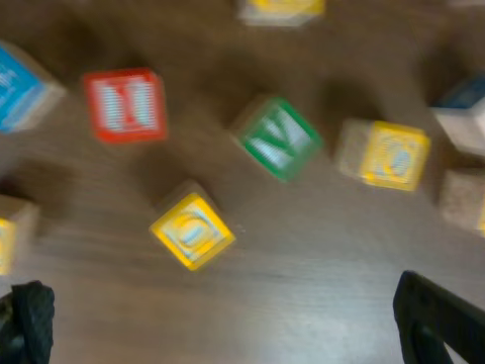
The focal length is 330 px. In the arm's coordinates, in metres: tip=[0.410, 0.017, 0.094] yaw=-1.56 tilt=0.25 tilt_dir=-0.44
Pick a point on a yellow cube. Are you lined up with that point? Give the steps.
Yellow cube: at (191, 231)
Going straight down, the gripper lands at: (195, 215)
Offset right in the picture ≈ -0.002 m
Offset up in the picture ≈ -0.008 m
Picture right, in the arm's axes = (cos(yaw), sin(yaw)) = (cos(-1.56), sin(-1.56)) = (0.011, -1.000)
Picture up, in the arm's axes = (-sin(yaw), cos(yaw)) = (1.000, 0.011)
Move = offset right × picture right + offset up × picture up = -0.002 × (0.011, -1.000) + (-0.008) × (1.000, 0.011) = (-0.008, 0.002) m
Goal = tip + move = (0.410, 0.017) + (-0.008, 0.002) = (0.402, 0.019) m
Distance to move = √((-0.008)² + 0.002²) = 0.008 m
Lined up (within 0.02 m)? 0.008 < 0.02, so yes
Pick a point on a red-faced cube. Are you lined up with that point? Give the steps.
Red-faced cube: at (126, 90)
Going straight down, the gripper lands at: (195, 215)
Offset right in the picture ≈ -0.030 m
Offset up in the picture ≈ 0.060 m
Picture right, in the arm's axes = (cos(yaw), sin(yaw)) = (cos(-1.56), sin(-1.56)) = (0.011, -1.000)
Picture up, in the arm's axes = (-sin(yaw), cos(yaw)) = (1.000, 0.011)
Move = offset right × picture right + offset up × picture up = -0.030 × (0.011, -1.000) + 0.060 × (1.000, 0.011) = (0.060, 0.031) m
Goal = tip + move = (0.410, 0.017) + (0.060, 0.031) = (0.470, 0.048) m
Distance to move = √(0.060² + 0.031²) = 0.068 m
Lined up (within 0.02 m)? 0.068 ≥ 0.02, so no
